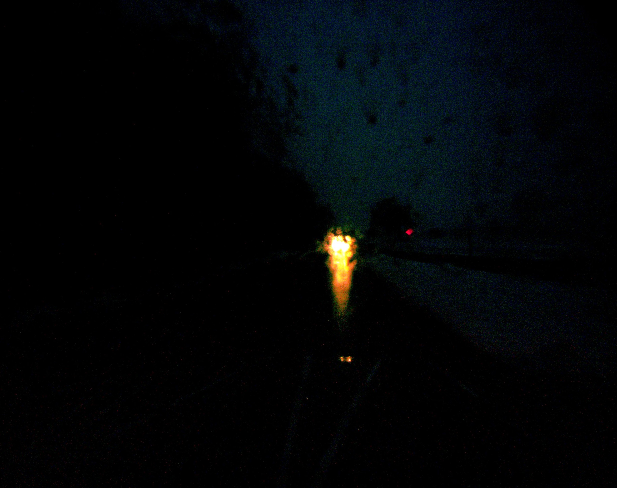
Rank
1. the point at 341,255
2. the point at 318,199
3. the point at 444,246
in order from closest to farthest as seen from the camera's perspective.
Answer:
the point at 341,255
the point at 444,246
the point at 318,199

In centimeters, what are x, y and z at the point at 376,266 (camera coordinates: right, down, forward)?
(387, 114, 1250)

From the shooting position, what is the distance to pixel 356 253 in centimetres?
2666

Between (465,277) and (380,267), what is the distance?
176 inches

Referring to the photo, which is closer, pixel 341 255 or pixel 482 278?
pixel 482 278

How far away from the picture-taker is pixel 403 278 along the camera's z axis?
810 cm

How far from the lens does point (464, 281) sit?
686cm

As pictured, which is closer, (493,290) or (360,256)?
(493,290)

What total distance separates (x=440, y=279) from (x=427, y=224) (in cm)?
2044

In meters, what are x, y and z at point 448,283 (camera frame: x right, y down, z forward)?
(4.42, 1.17, 6.89)

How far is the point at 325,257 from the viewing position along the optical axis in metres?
22.0

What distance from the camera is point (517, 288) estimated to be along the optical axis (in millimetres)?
5831

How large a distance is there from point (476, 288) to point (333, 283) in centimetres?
467

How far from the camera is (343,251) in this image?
1204 inches

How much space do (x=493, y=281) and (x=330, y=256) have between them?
643 inches

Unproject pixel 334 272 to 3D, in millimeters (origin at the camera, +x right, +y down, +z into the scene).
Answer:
(1390, 1429, 12048)

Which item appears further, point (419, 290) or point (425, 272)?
point (425, 272)

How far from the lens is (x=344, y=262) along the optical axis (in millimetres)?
16705

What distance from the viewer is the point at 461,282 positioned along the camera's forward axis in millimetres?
6880

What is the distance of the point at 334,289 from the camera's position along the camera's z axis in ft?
25.6

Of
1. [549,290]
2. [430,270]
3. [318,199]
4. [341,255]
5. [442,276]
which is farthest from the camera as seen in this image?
[318,199]

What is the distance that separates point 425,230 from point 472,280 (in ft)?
67.0

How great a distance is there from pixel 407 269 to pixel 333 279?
357 centimetres
